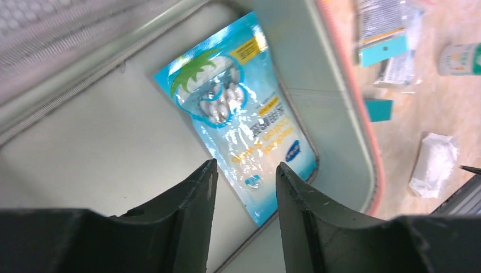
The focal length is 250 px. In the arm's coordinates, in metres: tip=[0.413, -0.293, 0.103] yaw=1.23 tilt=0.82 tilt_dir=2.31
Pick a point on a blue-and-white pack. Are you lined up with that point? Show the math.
Blue-and-white pack: at (219, 82)
Where the gripper would land if lowered vertically: (211, 148)
Gap right in the picture ~ 0.005 m
Gap up in the picture ~ 0.054 m
Picture right, in the arm's axes = (cos(yaw), sin(yaw)) = (cos(1.23), sin(1.23)) = (0.334, 0.942)
Picture up, in the arm's axes = (-sin(yaw), cos(yaw)) = (-0.942, 0.334)
Move = gap right * picture right + gap up * picture up = 0.005 * (0.334, 0.942) + 0.054 * (-0.942, 0.334) = (-0.049, 0.023) m
Target = tip + move = (0.413, -0.293) + (-0.049, 0.023) = (0.364, -0.270) m
Distance to move = sqrt((-0.049)**2 + 0.023**2) = 0.054 m
Lined up (within 0.02 m)? 0.054 >= 0.02, so no
